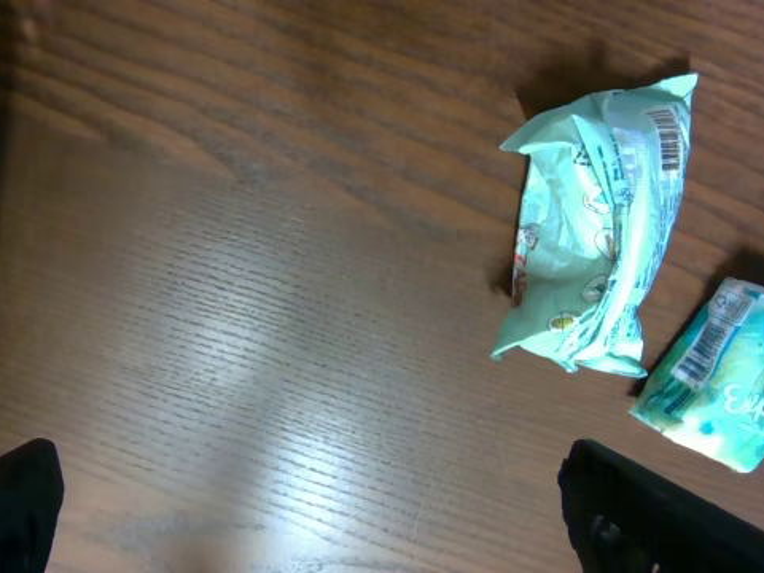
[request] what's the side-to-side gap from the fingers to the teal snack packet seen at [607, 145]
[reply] Laterally, the teal snack packet seen at [607, 145] lies away from the gripper tips by 0.107 meters right.
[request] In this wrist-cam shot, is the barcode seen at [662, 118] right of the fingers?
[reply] yes
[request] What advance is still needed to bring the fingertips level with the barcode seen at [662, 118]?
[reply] Moving straight along its axis, the tool tip reaches the level of the barcode seen at [662, 118] after 0.128 meters.
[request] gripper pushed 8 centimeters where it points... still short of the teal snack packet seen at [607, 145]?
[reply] yes
